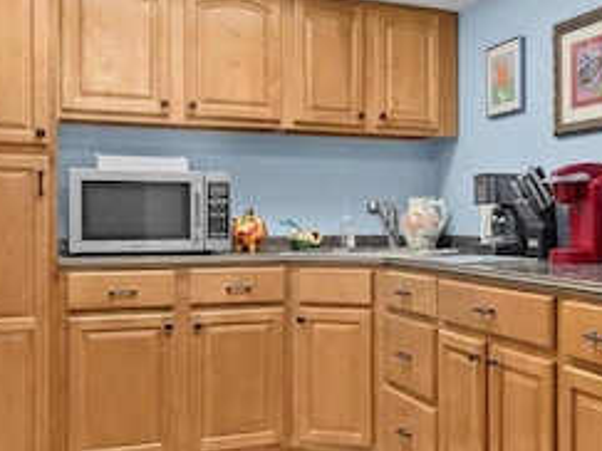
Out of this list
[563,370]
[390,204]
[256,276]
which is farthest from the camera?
[390,204]

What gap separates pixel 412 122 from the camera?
426 centimetres

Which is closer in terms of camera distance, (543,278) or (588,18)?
(543,278)

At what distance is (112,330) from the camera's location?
11.8 ft

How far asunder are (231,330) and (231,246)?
1.85 ft

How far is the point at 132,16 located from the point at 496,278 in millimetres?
2232

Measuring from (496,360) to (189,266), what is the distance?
62.2 inches

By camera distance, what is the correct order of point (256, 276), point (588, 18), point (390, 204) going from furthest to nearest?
point (390, 204), point (256, 276), point (588, 18)

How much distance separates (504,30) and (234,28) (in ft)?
4.10

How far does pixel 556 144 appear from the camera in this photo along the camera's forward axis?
11.2 ft

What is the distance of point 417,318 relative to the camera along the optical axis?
3.13 m

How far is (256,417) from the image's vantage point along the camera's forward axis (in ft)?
12.2

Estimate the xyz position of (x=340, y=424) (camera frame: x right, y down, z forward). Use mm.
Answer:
(180, 846, 3600)

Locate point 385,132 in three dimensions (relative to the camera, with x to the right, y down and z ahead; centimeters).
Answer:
(43, -47, 425)

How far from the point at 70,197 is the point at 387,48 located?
5.32 feet

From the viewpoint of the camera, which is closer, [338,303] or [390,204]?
[338,303]

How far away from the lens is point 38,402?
3.49 meters

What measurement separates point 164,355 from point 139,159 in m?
0.94

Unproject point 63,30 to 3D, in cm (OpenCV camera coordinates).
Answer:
(-96, -82, 388)

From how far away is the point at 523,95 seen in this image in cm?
366

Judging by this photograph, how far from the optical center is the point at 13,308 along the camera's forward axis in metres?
3.47

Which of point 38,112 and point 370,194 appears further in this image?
point 370,194

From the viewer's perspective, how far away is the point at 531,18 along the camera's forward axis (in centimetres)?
358
